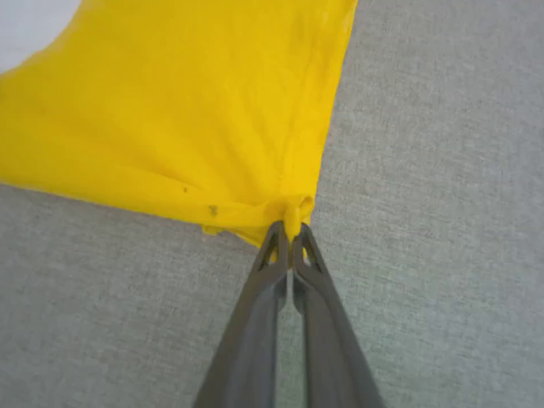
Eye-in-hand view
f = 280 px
farther of the spot at pixel (217, 78) and the spot at pixel (378, 22) ... The spot at pixel (378, 22)
estimated depth of the spot at pixel (543, 281) ... 117 millimeters
the garment located at (170, 113) range from camera ... 123 millimeters
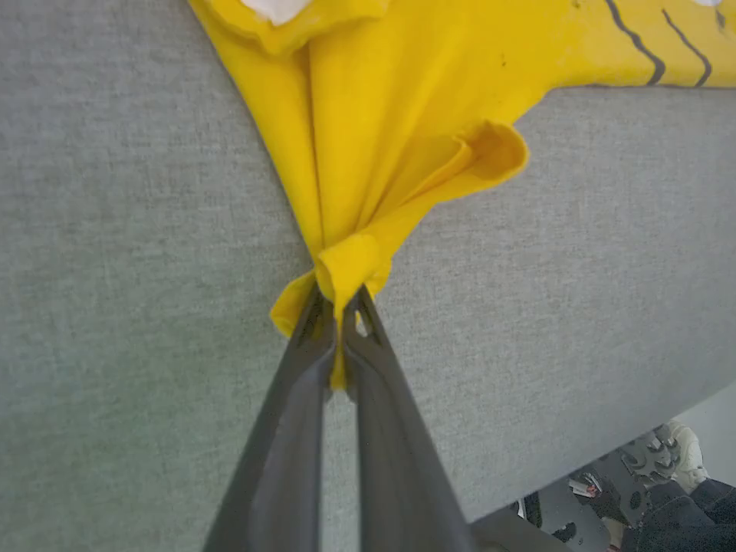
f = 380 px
farther of the spot at pixel (83, 291) and the spot at pixel (492, 95) ... The spot at pixel (492, 95)
estimated depth of the garment located at (388, 114) ... 120 millimeters
the spot at pixel (711, 231) range from camera ... 237 millimeters
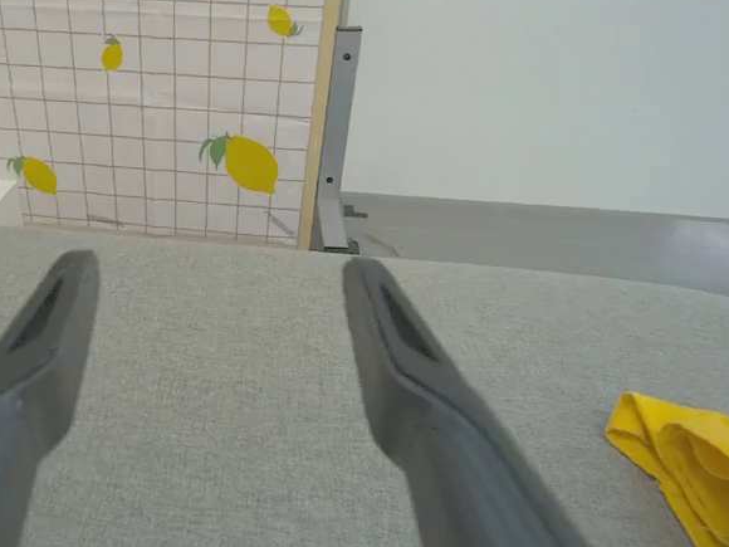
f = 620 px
farther of the spot at pixel (274, 43) and the spot at pixel (676, 473) ... The spot at pixel (274, 43)
estimated depth of the spot at pixel (147, 43) ... 783 millimeters
the spot at pixel (696, 452) range from camera ... 302 millimeters
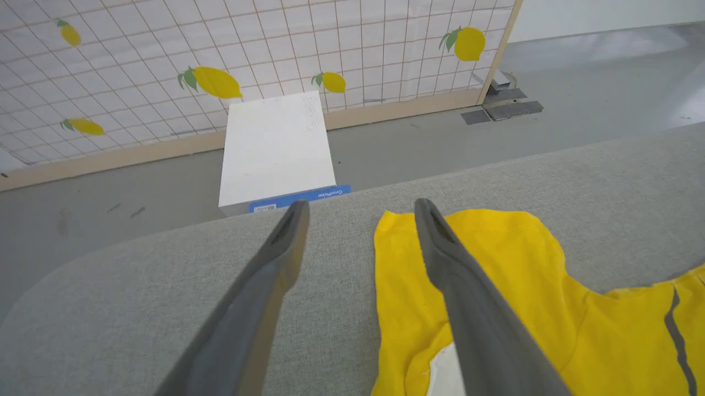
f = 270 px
farther of the lemon-print grid wall located at (166, 55) and the spot at pixel (174, 345) ... The lemon-print grid wall located at (166, 55)
estimated depth of the garment located at (495, 258) ... 199 millimeters
the white box located at (275, 148) range from camera ... 572 millimeters
